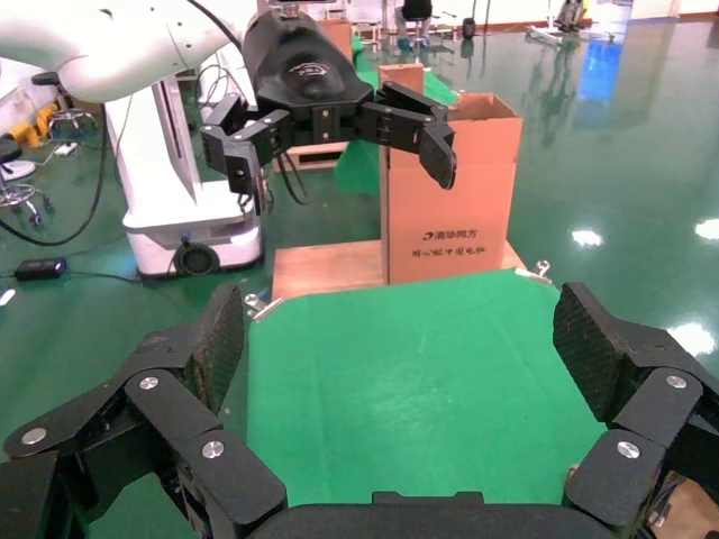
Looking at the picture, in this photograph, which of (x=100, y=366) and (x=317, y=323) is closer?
(x=317, y=323)

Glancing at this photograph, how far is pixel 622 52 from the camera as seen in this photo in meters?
5.718

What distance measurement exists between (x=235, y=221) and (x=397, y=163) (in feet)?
3.247

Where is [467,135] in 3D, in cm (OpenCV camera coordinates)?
(31.5, -39.0, 141.9)

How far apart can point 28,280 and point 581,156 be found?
3341 millimetres

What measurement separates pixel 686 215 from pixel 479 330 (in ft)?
7.876

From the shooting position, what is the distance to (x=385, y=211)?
1.617 metres

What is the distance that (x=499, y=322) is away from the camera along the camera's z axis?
84.3 centimetres

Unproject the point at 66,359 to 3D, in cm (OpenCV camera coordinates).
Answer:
(-114.8, 35.6, 193.1)

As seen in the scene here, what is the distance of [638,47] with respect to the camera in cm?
592.2

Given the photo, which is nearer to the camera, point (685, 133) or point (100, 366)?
point (100, 366)

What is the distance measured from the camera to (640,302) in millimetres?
2010

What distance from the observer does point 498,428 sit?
66.6cm

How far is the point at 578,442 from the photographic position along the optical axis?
641mm

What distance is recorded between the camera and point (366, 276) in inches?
84.19

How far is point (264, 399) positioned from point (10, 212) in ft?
9.998

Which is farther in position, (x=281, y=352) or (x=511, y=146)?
(x=511, y=146)

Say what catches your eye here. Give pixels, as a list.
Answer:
- tall carton (461, 188)
